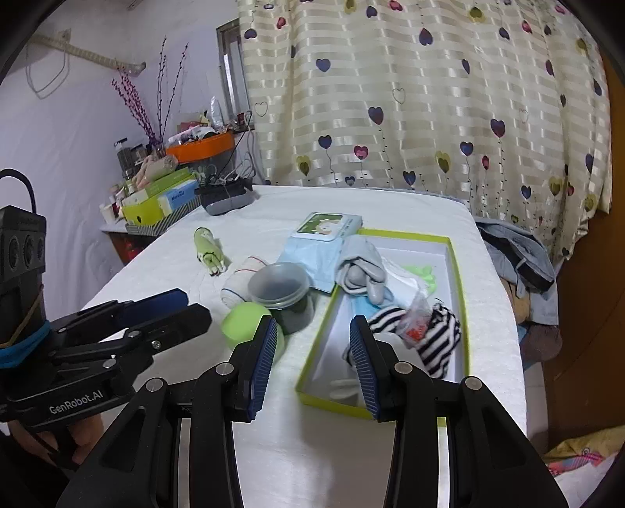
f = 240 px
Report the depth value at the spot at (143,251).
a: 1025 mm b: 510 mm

b

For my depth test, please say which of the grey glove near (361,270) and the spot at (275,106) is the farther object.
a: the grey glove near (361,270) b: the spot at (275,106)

b

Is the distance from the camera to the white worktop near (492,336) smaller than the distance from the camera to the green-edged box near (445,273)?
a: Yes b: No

a

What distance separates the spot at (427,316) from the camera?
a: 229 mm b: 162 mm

a

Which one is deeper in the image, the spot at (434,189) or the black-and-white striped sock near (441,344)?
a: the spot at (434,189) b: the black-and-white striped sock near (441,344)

a

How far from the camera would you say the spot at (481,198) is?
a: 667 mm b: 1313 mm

a

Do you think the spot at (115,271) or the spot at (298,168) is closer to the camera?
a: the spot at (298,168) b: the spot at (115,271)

a

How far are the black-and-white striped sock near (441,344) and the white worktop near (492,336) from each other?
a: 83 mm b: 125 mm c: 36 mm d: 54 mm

b

